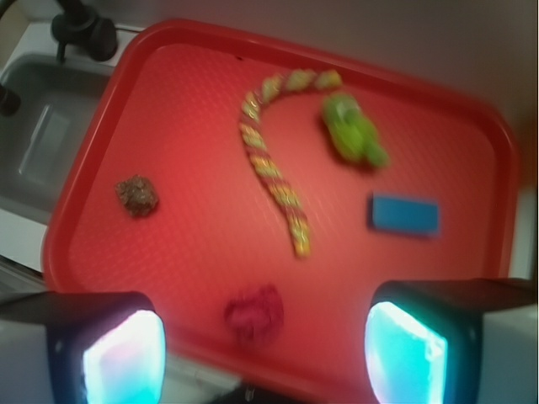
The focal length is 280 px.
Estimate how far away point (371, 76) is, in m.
0.261
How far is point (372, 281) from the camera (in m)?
0.239
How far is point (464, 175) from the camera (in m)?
0.253
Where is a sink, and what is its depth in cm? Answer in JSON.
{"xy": [39, 135], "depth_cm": 28.5}
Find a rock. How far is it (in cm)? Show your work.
Pixel: (137, 195)
Opposite edges: (129, 178), (145, 215)
Span in the image = √((145 − 129)² + (215 − 178)²) = 40 px
Real span ≈ 3.5 cm
Depth = focal length × real span / span in the image = 280 × 3.5 / 40 = 24.5 cm
